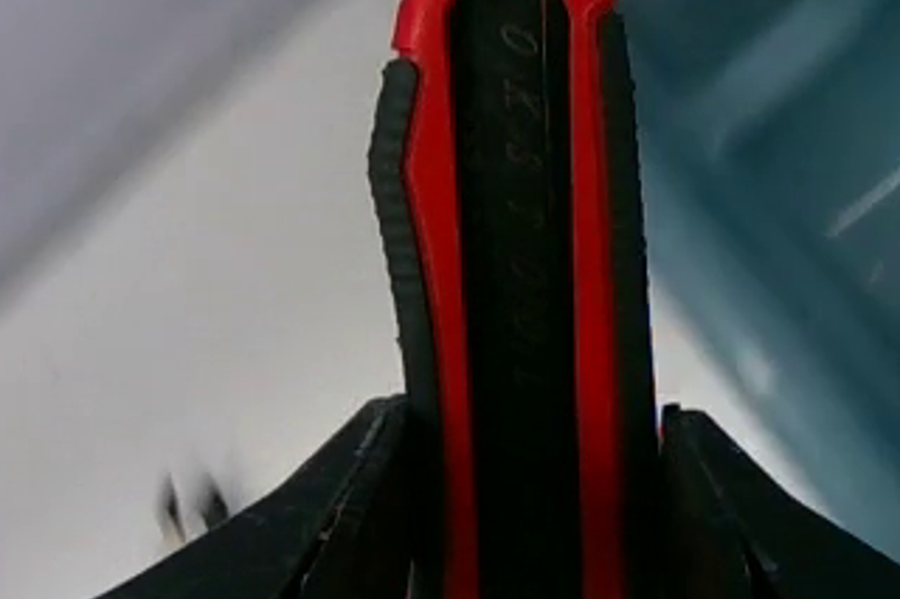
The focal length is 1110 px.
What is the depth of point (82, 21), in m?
0.417
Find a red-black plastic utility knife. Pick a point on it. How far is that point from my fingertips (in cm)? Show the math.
Where the fingertips would meet: at (536, 432), depth ≈ 14.9 cm
Red-black plastic utility knife: at (504, 156), depth ≈ 13.6 cm
Ahead = object depth − fingertip depth = 13.6 − 14.9 = -1.3 cm
Right of the fingertips ≈ -0.4 cm
Down from the fingertips ≈ -3.5 cm
Total distance = √(ahead² + right² + down²) = √((-1.3)² + (-0.4)² + (-3.5)²) = 3.8 cm
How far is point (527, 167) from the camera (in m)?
0.136
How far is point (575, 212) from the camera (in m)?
0.136
